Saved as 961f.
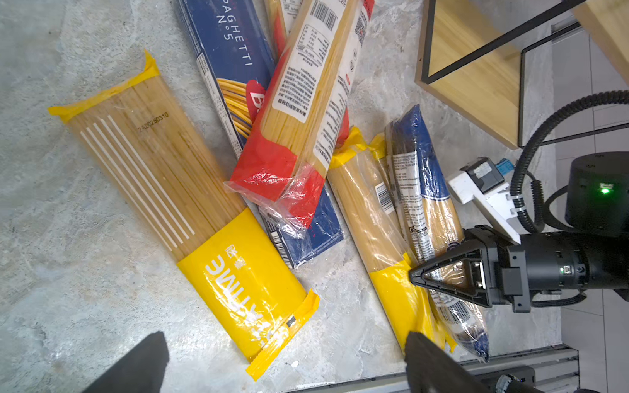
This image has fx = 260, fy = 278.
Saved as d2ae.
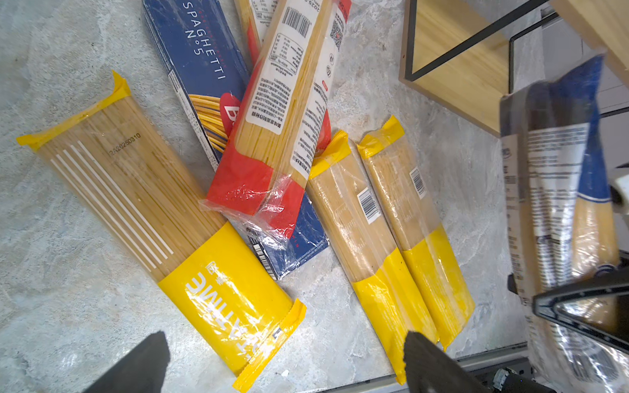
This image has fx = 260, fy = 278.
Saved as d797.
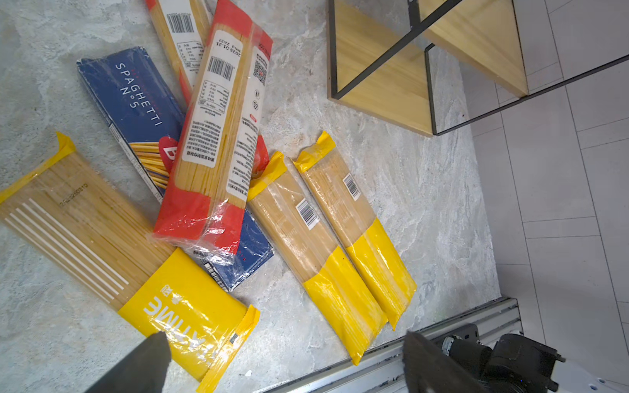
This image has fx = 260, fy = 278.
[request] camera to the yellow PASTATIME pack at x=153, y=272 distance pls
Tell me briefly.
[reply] About 9.6 inches from the camera.
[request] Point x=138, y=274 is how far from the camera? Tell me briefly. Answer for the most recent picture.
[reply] Somewhere near 9.3 inches.
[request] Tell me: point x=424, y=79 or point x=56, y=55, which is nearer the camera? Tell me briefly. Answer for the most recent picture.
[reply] Point x=56, y=55.
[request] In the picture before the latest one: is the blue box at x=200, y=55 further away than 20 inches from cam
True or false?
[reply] false
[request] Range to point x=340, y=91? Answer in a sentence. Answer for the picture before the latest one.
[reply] It's roughly 13.8 inches from the lens.
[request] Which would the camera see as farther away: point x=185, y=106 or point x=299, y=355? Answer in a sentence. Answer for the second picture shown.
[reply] Point x=299, y=355 is deeper.
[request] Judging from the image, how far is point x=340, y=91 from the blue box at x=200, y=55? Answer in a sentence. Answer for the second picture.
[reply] It's about 7.4 inches.
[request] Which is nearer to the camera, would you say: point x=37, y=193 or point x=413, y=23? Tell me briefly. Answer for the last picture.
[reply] Point x=37, y=193.
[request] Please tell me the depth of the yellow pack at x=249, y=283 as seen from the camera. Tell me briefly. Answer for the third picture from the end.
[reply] Roughly 9.0 inches.
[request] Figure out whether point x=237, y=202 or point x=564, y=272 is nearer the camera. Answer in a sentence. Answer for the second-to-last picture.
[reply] Point x=237, y=202 is in front.
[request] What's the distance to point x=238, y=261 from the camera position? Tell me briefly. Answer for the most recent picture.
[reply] Approximately 11.4 inches.
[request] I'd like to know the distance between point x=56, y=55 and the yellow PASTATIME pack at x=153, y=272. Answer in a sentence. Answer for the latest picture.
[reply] My estimate is 9.2 inches.
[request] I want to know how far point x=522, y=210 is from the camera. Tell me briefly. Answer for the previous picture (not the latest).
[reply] Estimated at 10.2 inches.
